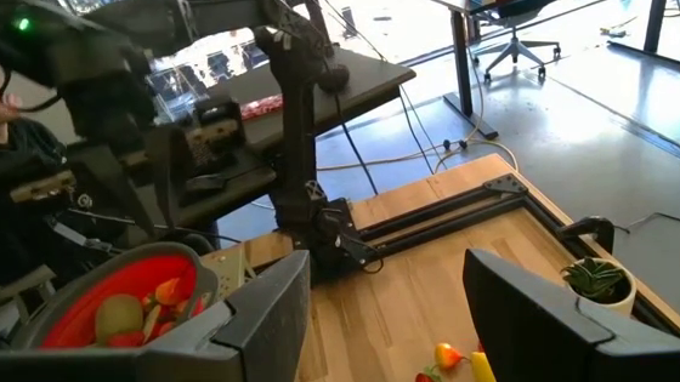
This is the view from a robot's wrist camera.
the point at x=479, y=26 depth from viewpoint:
3.5 metres.
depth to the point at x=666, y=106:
2.2 metres.
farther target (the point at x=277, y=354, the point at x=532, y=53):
The point at x=532, y=53.
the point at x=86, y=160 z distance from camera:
0.3 metres.
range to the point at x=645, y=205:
1.7 metres.
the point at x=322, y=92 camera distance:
1.0 metres.
